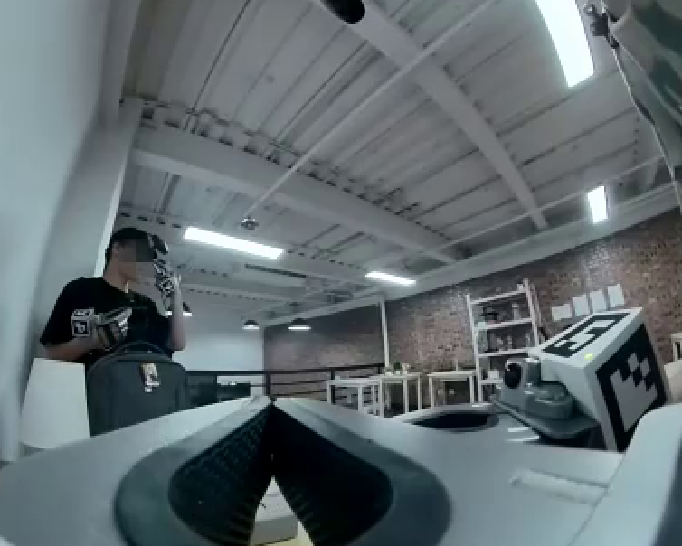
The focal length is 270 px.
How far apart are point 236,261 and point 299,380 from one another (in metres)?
2.621

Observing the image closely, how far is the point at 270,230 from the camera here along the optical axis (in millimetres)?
3867

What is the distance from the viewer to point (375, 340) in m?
5.296

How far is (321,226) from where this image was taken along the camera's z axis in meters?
3.941

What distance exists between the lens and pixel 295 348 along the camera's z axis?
18.756 ft

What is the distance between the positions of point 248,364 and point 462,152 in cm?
485.3

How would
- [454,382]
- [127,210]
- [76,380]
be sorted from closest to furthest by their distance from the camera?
1. [76,380]
2. [127,210]
3. [454,382]

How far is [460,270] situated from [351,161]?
11.392 ft

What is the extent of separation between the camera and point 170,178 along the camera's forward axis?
7.958ft

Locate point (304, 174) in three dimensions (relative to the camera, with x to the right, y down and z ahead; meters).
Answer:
(-0.350, -1.037, 2.760)

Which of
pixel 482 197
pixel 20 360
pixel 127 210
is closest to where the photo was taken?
pixel 20 360

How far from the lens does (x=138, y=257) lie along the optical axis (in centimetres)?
89.0

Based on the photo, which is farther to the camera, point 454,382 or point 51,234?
point 454,382

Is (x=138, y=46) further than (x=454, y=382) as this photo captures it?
No

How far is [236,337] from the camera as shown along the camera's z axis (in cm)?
498.1

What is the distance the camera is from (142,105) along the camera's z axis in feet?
4.859

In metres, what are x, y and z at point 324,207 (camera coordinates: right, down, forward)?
(-0.156, -0.693, 2.840)

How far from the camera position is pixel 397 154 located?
8.777ft

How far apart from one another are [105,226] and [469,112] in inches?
100.94

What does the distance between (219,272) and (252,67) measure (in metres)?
3.648

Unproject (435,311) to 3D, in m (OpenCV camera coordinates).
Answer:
(1.840, 0.747, 5.418)

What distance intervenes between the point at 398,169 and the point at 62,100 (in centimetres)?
289.6

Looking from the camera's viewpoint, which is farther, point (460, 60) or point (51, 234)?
point (460, 60)
